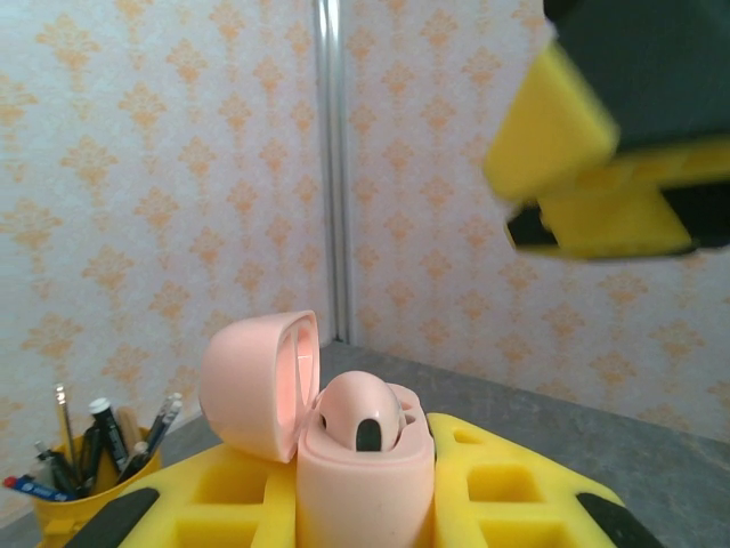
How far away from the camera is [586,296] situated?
64.1cm

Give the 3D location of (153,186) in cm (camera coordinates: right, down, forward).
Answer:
(-26.1, -11.2, 56.6)

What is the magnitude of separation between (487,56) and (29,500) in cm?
79.9

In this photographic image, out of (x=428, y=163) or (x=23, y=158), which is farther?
(x=428, y=163)

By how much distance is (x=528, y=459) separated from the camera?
0.228ft

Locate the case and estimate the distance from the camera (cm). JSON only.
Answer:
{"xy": [365, 485], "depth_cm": 5.7}

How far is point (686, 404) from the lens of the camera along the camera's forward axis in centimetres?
59.9

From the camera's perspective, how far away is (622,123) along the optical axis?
0.101 m

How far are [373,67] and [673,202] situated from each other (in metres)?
0.680

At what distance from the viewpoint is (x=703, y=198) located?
157 millimetres

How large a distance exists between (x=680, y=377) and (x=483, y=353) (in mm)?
274

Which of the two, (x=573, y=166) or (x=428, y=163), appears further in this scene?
(x=428, y=163)

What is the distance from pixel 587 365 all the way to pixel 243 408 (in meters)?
0.706

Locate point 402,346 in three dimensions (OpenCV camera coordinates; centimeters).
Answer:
(8.1, 13.5, 85.1)

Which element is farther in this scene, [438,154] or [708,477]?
[438,154]

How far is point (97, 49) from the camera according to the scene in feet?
1.616

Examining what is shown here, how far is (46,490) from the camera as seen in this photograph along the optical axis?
1.014ft

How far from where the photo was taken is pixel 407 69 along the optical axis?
2.356ft
